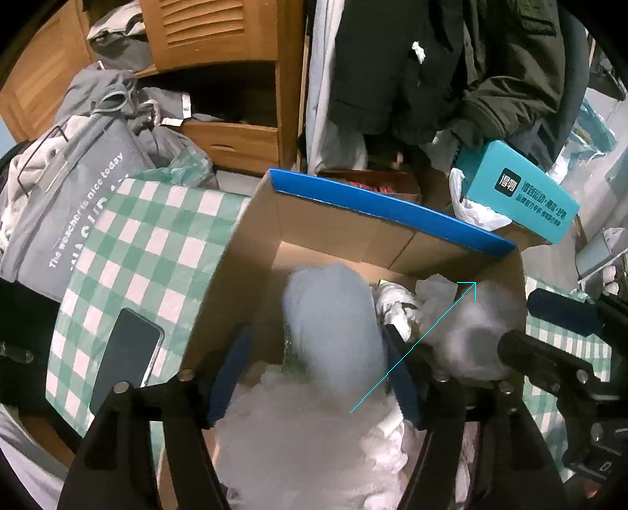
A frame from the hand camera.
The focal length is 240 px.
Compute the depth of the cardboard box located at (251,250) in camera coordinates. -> 18.6 cm
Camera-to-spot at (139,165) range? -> 33.7 cm
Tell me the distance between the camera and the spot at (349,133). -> 58.1 cm
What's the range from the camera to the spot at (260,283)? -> 22.9 cm
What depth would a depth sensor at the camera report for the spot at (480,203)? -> 37.8 cm
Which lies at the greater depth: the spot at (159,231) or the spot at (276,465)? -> The spot at (159,231)
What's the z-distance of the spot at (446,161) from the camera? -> 43.6 cm
